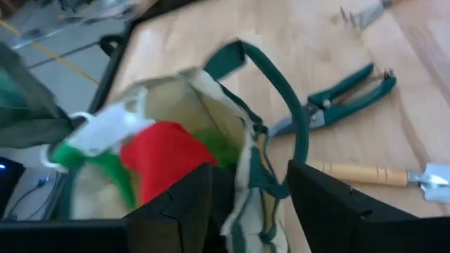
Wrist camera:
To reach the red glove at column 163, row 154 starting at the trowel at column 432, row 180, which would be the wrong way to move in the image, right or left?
Right.
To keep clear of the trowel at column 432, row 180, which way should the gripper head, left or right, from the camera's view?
Left.
